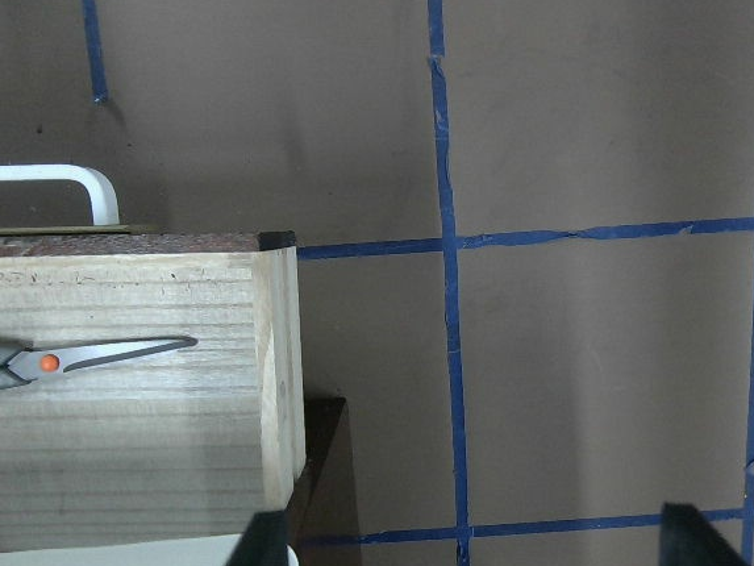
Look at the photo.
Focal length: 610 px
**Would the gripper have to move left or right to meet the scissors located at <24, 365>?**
left

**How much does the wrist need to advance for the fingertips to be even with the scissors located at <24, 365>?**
about 18.6 centimeters

